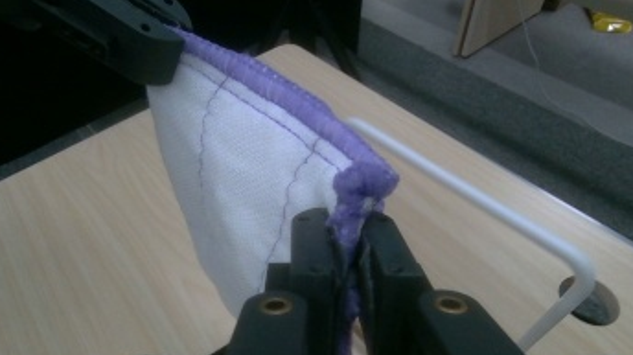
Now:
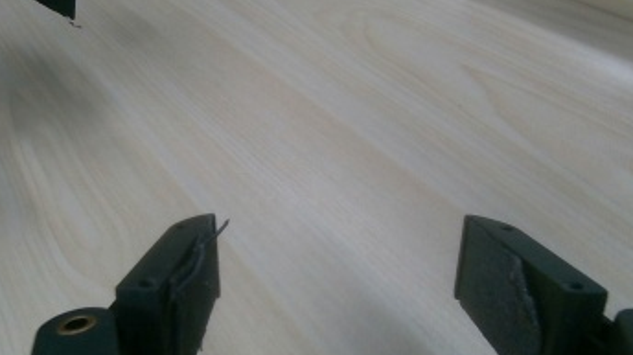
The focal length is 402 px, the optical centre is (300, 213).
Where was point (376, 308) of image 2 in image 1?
out of view
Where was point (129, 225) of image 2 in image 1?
out of view
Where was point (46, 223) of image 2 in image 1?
out of view
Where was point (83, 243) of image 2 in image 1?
out of view
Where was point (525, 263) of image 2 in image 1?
on the gripper
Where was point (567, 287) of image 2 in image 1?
on the gripper
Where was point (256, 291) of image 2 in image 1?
out of view
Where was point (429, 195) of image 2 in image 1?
out of view
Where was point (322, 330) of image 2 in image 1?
out of view
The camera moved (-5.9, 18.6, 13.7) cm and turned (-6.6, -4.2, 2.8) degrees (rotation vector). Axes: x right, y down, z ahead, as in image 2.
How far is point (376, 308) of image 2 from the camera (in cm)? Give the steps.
Same point in image 1: out of view, so can't triangulate
Depth ~ 14.9 cm
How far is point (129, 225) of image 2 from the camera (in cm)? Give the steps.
Same point in image 1: out of view, so can't triangulate
Depth ~ 18.6 cm
